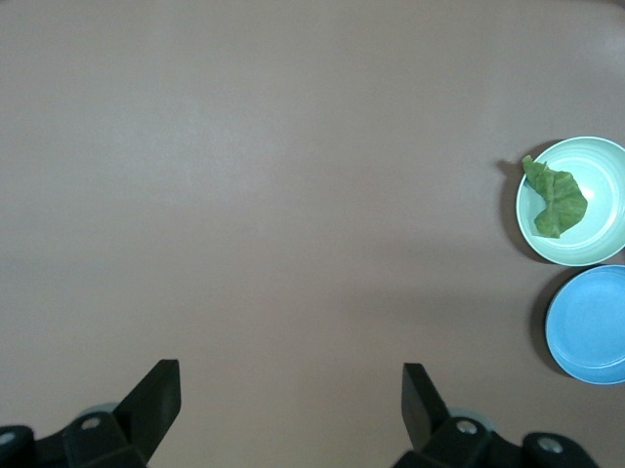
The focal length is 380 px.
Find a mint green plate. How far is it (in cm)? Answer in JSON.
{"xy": [596, 160], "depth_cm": 57.9}
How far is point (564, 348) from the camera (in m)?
0.615
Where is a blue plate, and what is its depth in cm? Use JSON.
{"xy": [587, 309], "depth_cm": 61.2}
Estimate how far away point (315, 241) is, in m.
0.607
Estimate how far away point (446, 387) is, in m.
0.634
